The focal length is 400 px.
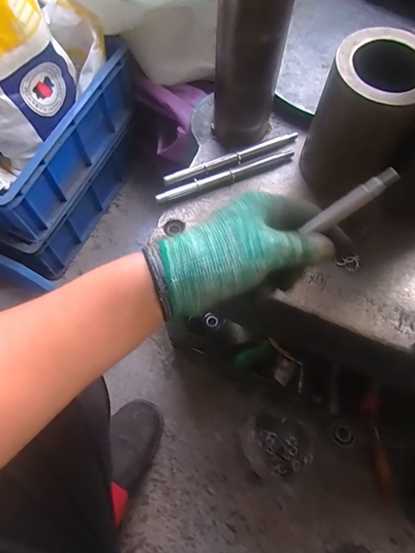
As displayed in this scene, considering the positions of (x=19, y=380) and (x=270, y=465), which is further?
(x=270, y=465)

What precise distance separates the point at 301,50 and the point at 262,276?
35.3 cm

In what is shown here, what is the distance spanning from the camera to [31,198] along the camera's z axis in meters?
0.662

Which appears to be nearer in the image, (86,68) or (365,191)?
(365,191)

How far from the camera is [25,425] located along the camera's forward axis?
27.4 cm

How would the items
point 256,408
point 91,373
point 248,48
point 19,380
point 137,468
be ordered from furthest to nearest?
point 256,408
point 137,468
point 248,48
point 91,373
point 19,380

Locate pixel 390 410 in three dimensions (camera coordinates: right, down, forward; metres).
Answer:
(0.323, 0.237, 0.699)

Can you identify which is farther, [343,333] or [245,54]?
[343,333]

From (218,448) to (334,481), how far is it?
23.7 cm

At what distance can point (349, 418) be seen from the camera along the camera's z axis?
0.724 meters

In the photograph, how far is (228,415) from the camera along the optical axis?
759 millimetres

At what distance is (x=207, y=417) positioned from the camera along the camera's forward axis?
76.0 cm

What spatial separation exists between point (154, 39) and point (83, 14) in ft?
0.436

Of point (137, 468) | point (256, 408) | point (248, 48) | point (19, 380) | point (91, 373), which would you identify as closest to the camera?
point (19, 380)

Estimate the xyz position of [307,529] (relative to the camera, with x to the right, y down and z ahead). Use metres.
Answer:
(0.181, 0.456, 0.712)

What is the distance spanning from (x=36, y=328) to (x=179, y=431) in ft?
1.824

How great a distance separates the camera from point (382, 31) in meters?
0.342

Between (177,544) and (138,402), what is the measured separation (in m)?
0.248

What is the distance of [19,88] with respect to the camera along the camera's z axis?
2.115 ft

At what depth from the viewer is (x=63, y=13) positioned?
716 millimetres

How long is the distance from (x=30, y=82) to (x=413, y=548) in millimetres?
1040

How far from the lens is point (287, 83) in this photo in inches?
18.49

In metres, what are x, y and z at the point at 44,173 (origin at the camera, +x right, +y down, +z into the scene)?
(-0.275, -0.174, 0.667)
